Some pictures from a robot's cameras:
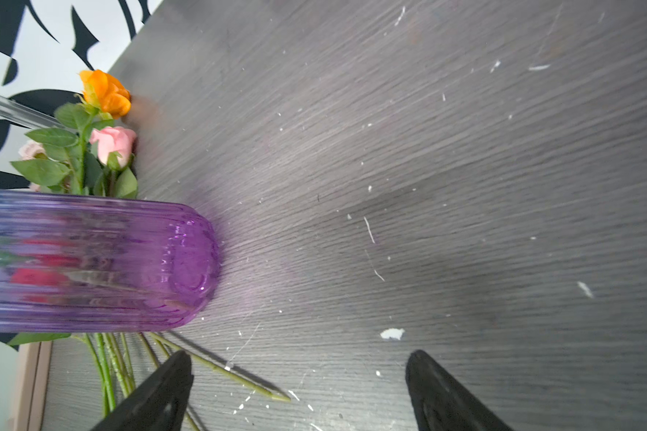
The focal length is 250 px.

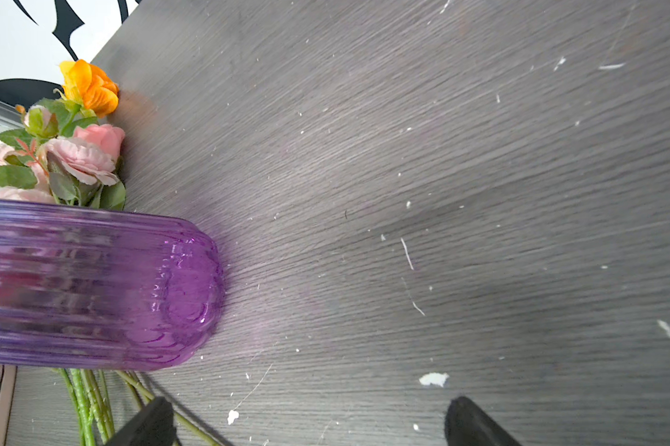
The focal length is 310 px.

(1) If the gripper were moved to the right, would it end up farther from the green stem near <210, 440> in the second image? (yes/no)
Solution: yes
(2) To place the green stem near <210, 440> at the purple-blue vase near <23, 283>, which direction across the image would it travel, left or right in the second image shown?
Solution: left
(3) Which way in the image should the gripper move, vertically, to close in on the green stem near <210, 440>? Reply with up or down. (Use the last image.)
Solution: down
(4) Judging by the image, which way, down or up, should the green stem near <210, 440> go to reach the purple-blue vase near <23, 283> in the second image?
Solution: up
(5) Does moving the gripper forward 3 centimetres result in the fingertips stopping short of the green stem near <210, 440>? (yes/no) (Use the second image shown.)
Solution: yes
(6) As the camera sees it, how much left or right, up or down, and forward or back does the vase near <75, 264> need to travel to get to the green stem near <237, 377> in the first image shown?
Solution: 9.5 centimetres right; 8.8 centimetres down; 3.3 centimetres forward
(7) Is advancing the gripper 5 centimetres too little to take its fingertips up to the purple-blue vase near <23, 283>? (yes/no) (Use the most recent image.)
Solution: yes
